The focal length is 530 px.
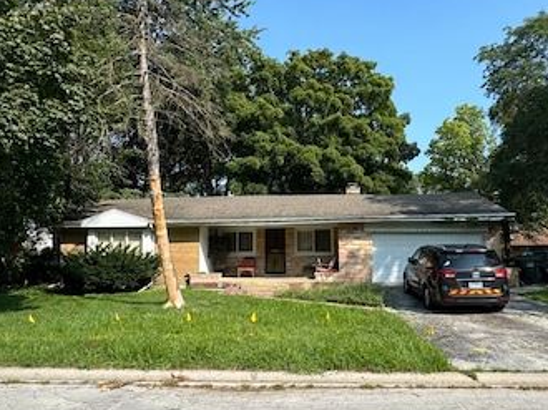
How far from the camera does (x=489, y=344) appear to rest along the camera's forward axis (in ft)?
29.6

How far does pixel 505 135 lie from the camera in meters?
24.9

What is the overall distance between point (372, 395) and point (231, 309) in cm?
662

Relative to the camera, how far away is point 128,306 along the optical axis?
13.7 meters

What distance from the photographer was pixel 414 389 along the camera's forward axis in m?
6.77

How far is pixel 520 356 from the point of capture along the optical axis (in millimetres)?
8204

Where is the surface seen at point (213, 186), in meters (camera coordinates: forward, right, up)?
(35.12, -3.87, 1.19)

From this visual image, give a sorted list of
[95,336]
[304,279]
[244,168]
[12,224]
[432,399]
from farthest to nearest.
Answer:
1. [244,168]
2. [304,279]
3. [12,224]
4. [95,336]
5. [432,399]

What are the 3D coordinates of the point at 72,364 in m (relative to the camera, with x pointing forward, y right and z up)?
(7.94, -2.93, -2.34)

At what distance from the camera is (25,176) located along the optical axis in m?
14.2

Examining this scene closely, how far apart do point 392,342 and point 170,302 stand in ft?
21.8

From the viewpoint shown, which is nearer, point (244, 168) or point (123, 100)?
point (123, 100)

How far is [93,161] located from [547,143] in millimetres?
18309

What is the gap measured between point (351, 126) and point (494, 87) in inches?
381

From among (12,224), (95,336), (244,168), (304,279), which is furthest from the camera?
(244,168)

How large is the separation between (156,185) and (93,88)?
278cm

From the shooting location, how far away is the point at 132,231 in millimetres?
21100

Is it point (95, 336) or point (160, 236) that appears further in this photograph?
point (160, 236)

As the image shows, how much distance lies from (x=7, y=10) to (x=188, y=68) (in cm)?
419

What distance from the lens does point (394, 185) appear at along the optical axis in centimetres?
3328

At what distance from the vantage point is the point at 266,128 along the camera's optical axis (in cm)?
3262

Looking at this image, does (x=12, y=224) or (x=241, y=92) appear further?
(x=241, y=92)

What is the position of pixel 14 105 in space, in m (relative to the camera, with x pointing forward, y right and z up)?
(9.71, -4.54, 1.75)
